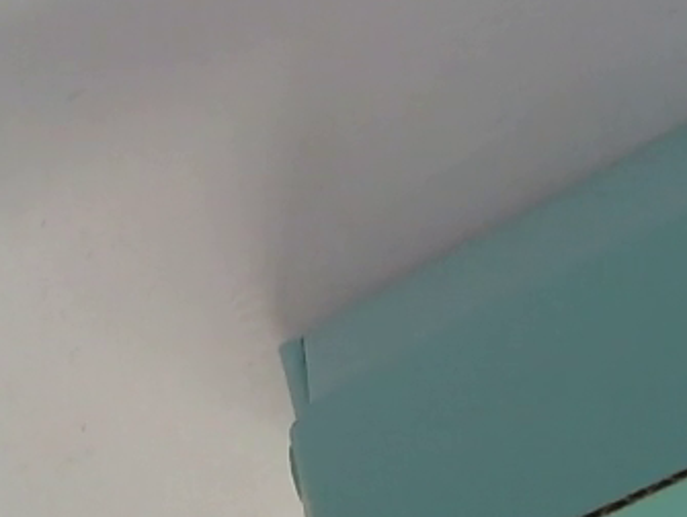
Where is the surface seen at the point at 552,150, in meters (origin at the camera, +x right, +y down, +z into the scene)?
(0.055, -0.028, 0.214)

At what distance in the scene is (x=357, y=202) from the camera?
213 mm

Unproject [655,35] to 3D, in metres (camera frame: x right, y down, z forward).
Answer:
(0.081, -0.058, 0.212)

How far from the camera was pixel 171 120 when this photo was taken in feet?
0.685

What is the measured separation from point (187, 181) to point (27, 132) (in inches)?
1.69

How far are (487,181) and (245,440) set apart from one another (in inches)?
3.74

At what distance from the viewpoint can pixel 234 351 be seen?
215 millimetres

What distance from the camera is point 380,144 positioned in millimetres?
212

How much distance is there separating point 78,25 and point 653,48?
14.9cm

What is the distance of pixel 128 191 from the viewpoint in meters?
0.210

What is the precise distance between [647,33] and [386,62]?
0.068 meters

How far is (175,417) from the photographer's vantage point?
216 mm

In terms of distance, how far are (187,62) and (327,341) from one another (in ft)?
0.262

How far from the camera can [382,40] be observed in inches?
8.24

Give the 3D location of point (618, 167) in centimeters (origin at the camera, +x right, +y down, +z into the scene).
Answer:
(7.2, -2.4, 21.3)

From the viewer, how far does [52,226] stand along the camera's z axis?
0.210m

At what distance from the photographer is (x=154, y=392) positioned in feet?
0.706
